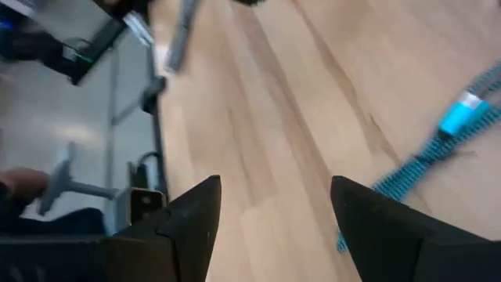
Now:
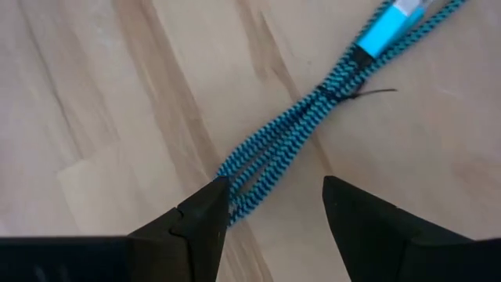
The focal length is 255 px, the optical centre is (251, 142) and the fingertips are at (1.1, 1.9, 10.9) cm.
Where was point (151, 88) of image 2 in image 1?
[300, 162]
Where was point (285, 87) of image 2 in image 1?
[390, 158]
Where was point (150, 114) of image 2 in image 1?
[298, 178]
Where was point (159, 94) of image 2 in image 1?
[305, 165]
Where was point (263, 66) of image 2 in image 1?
[374, 146]
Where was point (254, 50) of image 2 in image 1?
[367, 136]
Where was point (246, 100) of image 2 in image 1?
[364, 168]
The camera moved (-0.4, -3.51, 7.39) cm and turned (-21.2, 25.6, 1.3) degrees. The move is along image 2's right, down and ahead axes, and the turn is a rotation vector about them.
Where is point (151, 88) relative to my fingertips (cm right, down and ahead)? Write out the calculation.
Same point in image 1: (300, 162)
Lens distortion: small
With the camera's turn undone = (300, 162) rotated by (21.2, -25.6, -1.3) degrees = (182, 63)
Disparity in x = 182 - 151 = 31 px
Pixels from centre = 182 - 251 = -69 px
Depth = (focal length · move right - pixels from centre · move ahead) / disparity = (255 · (-0.4) - (-69) · 7.39) / 31 = (-102 - (-509.91)) / 31 = 407.91 / 31 = 13.2 cm
Right of the camera = (x - centre x) · depth / focal length = (151 - 251) · 13.2 / 255 = -5.2 cm
Down from the camera = (y - centre y) · depth / focal length = (88 - 142) · 13.2 / 255 = -2.8 cm
From the fingertips = (right, down, depth) - fingertips = (-5.2, -2.8, 13.2) - (1.1, 1.9, 10.9) = (-6.3, -4.7, 2.3) cm
If I closed now, would that point be between the fingertips? no
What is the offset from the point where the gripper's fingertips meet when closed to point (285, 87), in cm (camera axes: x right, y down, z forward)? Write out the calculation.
Same point in image 1: (390, 158)
Lens distortion: small
With the camera's turn undone = (390, 158) rotated by (21.2, -25.6, -1.3) degrees = (266, 62)
Disparity in y = 62 - 87 = -25 px
Pixels from centre = 62 - 142 = -80 px
Depth = (focal length · move down - pixels from centre · move ahead) / disparity = (255 · (-3.51) - (-80) · 7.39) / (-25) = (-895.05 - (-591.2)) / (-25) = -303.85 / (-25) = 12.2 cm
Right of the camera = (x - centre x) · depth / focal length = (285 - 251) · 12.2 / 255 = 1.6 cm
Down from the camera = (y - centre y) · depth / focal length = (87 - 142) · 12.2 / 255 = -2.6 cm
From the fingertips = (right, down, depth) - fingertips = (1.6, -2.6, 12.2) - (1.1, 1.9, 10.9) = (0.5, -4.5, 1.3) cm
If I closed now, would that point be between the fingertips? no
